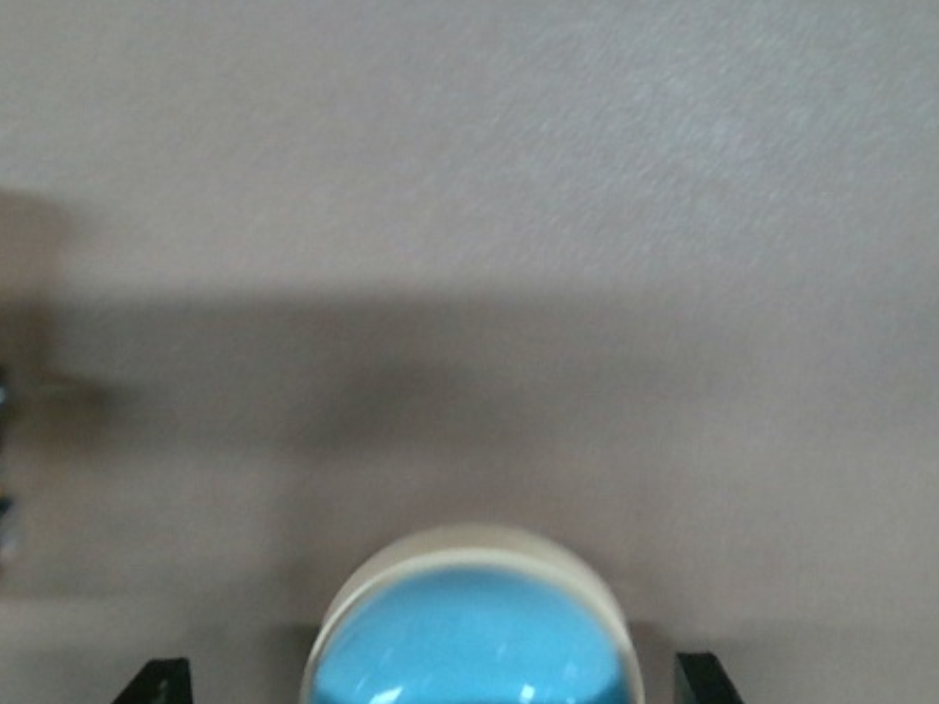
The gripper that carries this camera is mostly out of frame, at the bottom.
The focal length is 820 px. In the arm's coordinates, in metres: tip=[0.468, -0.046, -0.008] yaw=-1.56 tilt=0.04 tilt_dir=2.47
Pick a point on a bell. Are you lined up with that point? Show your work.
Bell: at (472, 698)
Spot straight below the gripper: (433, 671)
Gap right in the picture ≈ 0.009 m
Gap up in the picture ≈ 0.014 m (as if seen from straight overhead; perspective puts the point's pixel below the landing spot)
Picture right, in the arm's axes = (cos(yaw), sin(yaw)) = (cos(-1.56), sin(-1.56)) = (0.011, -1.000)
Picture up, in the arm's axes = (-sin(yaw), cos(yaw)) = (1.000, 0.011)
Move = gap right · picture right + gap up · picture up = 0.009 · (0.011, -1.000) + 0.014 · (1.000, 0.011) = (0.014, -0.009) m
Target = tip + move = (0.468, -0.046) + (0.014, -0.009) = (0.482, -0.055) m
Length of the move = √(0.014² + (-0.009)²) = 0.017 m
Lined up (within 0.02 m)? 0.017 < 0.02, so yes
